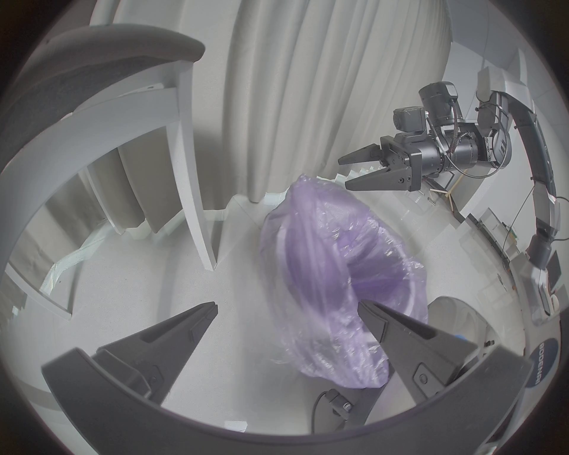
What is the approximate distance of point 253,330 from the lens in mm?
298

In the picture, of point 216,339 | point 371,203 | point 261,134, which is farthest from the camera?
point 371,203

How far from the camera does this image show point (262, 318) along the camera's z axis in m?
0.32

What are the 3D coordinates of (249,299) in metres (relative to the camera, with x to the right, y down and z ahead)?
(-0.083, 0.172, 0.348)

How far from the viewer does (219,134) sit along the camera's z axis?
1.097 ft

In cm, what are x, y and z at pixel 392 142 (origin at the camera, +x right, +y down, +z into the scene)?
(14.8, -11.7, 16.6)

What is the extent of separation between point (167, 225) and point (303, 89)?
0.62m

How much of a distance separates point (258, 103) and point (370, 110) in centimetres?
66.9

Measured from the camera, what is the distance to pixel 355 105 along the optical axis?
0.54 metres

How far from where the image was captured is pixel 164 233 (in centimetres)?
42.3

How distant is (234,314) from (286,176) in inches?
20.68

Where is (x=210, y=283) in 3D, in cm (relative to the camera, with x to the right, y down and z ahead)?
(-18.5, 14.1, 35.2)

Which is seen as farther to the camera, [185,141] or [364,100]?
[364,100]

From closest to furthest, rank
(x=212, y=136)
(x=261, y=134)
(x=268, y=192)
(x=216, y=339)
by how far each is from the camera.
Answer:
(x=216, y=339) → (x=212, y=136) → (x=261, y=134) → (x=268, y=192)

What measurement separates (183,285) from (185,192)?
0.26 m

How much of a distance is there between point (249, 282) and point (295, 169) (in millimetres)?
499

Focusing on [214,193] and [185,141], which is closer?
[185,141]

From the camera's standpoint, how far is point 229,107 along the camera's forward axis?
1.059 feet

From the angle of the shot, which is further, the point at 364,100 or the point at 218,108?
the point at 364,100

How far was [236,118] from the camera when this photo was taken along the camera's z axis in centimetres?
36.5

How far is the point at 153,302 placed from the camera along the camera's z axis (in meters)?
0.28

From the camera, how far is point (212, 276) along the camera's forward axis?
36.7 cm

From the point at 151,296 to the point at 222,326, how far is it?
0.645 feet
